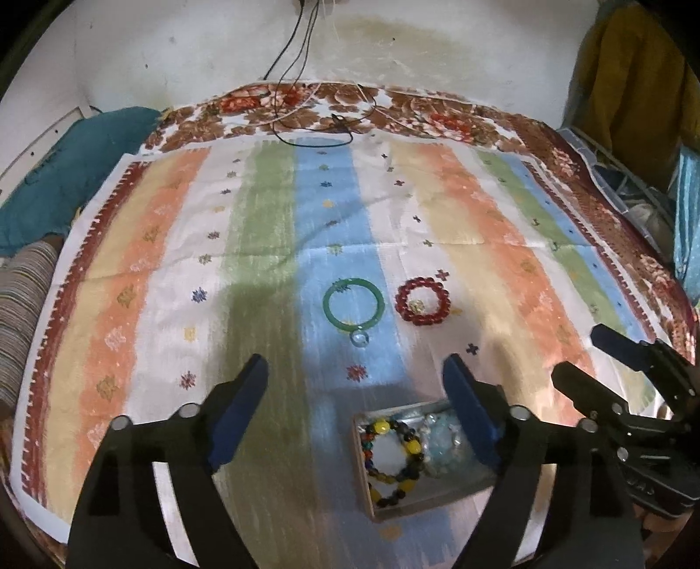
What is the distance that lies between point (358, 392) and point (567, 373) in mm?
201

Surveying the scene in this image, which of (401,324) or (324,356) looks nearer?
(324,356)

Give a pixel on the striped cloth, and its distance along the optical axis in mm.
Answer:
(481, 228), 446 mm

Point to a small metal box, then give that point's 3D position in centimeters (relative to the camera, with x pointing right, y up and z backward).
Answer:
(382, 514), at (2.4, -19.3, -17.0)

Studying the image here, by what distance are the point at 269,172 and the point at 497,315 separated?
0.478m

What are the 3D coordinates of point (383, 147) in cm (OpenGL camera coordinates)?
(7.0, 33.9, -58.1)

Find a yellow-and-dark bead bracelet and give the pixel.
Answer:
(396, 459)

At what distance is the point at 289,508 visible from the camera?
0.178 metres

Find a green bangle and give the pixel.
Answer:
(353, 303)

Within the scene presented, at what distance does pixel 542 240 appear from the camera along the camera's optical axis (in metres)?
0.464

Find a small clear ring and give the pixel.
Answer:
(360, 338)

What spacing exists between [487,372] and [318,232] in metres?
0.303

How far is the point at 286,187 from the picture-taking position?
456 millimetres

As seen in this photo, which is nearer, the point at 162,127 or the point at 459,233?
the point at 459,233

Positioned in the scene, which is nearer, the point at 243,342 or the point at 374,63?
the point at 243,342

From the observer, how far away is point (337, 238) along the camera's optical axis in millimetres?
389

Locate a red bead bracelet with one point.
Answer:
[423, 300]

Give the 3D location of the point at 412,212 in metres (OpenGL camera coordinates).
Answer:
(0.099, 0.131, -0.441)

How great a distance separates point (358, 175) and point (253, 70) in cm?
62.8

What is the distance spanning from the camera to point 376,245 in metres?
0.387

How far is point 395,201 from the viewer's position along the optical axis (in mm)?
454

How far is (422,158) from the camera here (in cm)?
58.7

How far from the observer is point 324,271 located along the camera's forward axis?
1.162 ft
